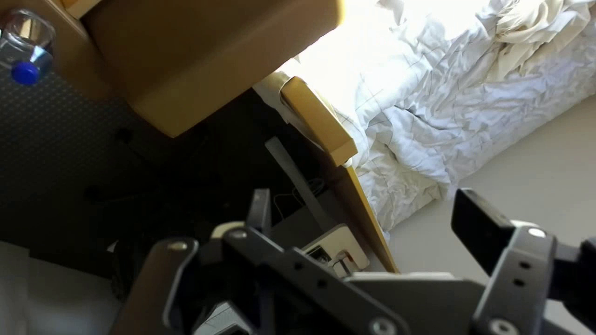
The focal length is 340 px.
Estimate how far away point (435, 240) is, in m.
1.882
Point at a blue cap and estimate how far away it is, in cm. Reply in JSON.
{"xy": [25, 71], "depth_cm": 49.9}
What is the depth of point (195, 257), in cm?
10.7
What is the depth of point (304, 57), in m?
1.079
